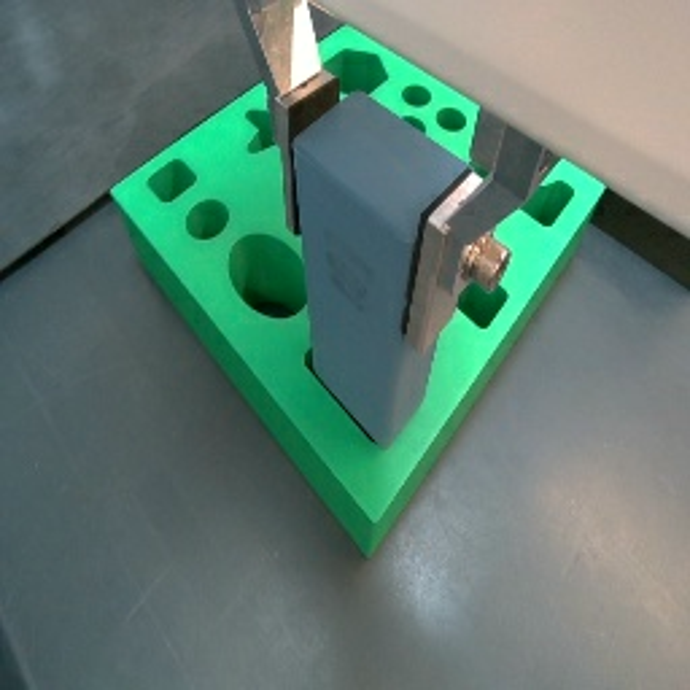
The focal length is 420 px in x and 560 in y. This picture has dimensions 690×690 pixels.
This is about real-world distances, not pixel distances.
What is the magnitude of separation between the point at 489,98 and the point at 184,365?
241 millimetres

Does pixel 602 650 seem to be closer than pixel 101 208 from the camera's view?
Yes

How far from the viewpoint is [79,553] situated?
0.733 feet

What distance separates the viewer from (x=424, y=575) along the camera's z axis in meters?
0.22

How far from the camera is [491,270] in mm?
108

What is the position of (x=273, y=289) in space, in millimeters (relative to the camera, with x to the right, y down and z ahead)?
(-42, -29, 278)

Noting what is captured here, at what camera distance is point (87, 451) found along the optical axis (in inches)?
9.78

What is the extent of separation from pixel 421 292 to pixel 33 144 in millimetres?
321

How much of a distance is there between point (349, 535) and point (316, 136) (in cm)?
15.8

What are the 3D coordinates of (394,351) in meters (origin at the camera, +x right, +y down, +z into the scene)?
(0.020, 0.001, 0.144)

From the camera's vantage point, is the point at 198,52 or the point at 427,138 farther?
the point at 198,52

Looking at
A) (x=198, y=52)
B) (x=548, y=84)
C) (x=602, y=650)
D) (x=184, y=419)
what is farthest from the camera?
(x=198, y=52)

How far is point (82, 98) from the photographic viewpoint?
31.9cm

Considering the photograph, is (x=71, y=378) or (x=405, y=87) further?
(x=405, y=87)

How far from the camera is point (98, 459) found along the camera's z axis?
246 mm

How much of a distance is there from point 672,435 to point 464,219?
234 millimetres

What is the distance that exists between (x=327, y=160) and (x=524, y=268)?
0.525 feet

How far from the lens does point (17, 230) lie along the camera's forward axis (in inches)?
11.85

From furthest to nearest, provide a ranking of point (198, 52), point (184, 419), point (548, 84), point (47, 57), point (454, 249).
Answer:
point (198, 52), point (47, 57), point (184, 419), point (454, 249), point (548, 84)

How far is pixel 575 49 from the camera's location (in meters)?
0.06

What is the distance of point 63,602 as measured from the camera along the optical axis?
21.3cm

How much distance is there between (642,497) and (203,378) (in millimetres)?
263

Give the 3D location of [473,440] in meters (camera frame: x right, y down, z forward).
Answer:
(0.081, 0.041, 0.250)
